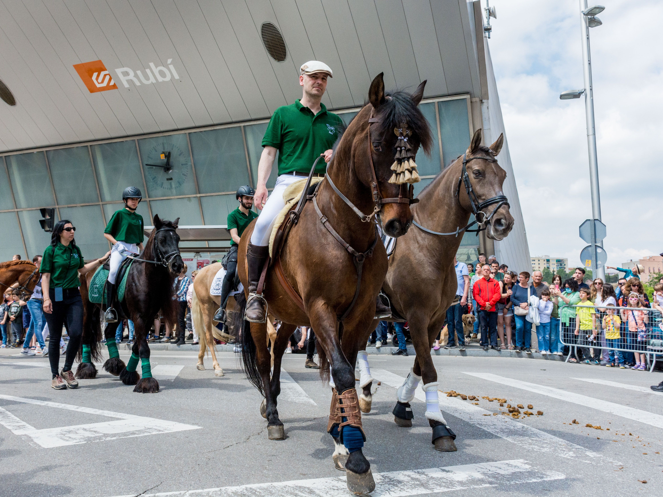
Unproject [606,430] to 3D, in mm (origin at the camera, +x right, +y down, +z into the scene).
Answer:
(2630, 1740, 5365)

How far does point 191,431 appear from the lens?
517 cm

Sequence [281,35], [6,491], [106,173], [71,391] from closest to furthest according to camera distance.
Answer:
1. [6,491]
2. [71,391]
3. [281,35]
4. [106,173]

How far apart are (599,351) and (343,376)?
36.2 ft

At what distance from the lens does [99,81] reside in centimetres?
2377

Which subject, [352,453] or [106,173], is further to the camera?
[106,173]

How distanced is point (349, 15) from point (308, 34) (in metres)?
1.72

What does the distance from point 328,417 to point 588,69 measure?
1463 cm

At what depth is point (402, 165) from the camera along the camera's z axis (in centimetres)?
358

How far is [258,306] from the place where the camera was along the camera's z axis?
481 centimetres

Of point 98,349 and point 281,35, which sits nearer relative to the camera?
point 98,349

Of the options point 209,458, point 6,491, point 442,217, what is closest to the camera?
point 6,491

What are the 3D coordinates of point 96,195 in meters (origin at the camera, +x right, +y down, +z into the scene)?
(-11.26, -2.52, 27.15)

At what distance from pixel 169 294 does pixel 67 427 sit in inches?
128

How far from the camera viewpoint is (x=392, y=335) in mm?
16117

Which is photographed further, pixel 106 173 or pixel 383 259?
pixel 106 173

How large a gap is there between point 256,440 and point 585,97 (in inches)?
597

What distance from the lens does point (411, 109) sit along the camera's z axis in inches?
150

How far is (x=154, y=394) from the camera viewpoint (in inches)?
290

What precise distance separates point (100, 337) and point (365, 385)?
17.9ft

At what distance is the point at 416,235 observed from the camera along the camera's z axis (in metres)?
5.70

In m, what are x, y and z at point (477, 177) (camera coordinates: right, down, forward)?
(1.43, -0.69, 5.49)

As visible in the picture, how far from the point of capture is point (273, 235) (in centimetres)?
472
